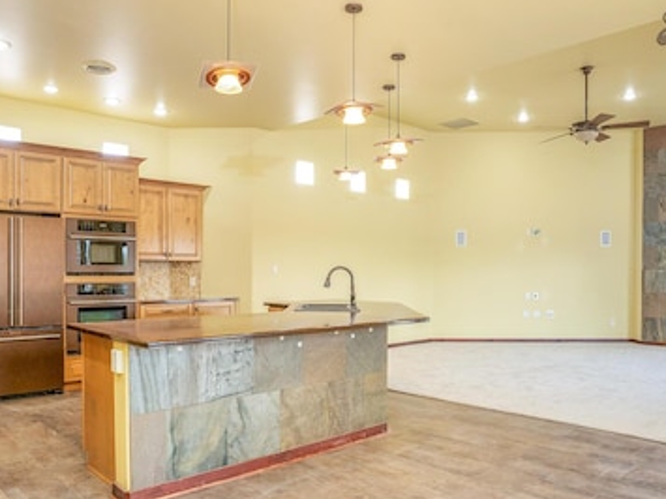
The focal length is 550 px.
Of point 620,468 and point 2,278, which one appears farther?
point 2,278

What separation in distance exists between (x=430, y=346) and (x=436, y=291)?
1.09 metres

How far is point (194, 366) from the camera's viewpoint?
322 centimetres

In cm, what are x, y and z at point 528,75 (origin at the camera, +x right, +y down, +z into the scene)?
(230, -203, 679)

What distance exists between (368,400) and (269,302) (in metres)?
3.09

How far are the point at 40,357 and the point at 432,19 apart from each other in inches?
189

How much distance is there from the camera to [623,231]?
9.80 meters

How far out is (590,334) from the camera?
9737 millimetres

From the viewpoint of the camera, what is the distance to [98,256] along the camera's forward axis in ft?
19.6

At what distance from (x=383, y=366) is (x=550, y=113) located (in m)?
5.82

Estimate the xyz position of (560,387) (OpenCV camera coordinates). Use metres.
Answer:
(2.47, 1.52, 6.03)

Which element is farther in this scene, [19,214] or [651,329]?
[651,329]

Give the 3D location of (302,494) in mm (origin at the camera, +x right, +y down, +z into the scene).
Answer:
(-178, 1439, 3137)

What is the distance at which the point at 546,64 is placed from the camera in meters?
6.39

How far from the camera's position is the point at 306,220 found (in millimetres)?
8253

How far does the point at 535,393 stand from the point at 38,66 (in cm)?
590

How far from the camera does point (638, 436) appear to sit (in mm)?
4294

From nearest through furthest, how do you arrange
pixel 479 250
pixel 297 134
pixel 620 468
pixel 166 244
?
pixel 620 468, pixel 166 244, pixel 297 134, pixel 479 250

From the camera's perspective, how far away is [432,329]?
31.7 feet

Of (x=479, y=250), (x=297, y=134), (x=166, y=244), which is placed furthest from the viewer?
(x=479, y=250)

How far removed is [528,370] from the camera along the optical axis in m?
7.01

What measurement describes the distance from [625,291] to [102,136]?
8.75m

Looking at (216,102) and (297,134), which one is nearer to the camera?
(216,102)
